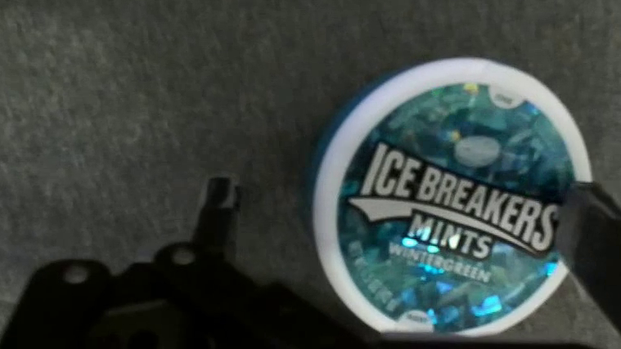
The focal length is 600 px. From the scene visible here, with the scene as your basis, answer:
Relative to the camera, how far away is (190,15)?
163 millimetres

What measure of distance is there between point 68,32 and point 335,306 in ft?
0.36

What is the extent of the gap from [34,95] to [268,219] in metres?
0.07

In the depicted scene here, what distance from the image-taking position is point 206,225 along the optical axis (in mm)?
133

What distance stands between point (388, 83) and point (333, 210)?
0.04 m

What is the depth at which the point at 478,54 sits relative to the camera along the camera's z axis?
0.595ft

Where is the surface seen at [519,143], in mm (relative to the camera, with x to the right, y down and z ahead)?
(57, -9, 166)

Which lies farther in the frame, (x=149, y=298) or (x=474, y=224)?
(x=474, y=224)

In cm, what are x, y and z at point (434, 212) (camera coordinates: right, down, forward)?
(3.3, 1.0, 16.5)

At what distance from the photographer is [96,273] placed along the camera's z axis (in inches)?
4.34

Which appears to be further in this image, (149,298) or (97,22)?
(97,22)

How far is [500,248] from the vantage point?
0.17m

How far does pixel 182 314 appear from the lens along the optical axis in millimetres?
110

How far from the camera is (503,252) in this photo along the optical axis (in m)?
0.17

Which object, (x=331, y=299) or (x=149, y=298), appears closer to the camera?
(x=149, y=298)

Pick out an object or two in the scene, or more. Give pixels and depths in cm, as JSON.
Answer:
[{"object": "wrinkly gray tablecloth", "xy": [15, 102], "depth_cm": 15.8}, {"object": "round blue mint tin", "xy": [452, 167], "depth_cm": 16.4}]

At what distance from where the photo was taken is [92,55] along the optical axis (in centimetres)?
15.9

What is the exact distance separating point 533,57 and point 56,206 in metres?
0.15
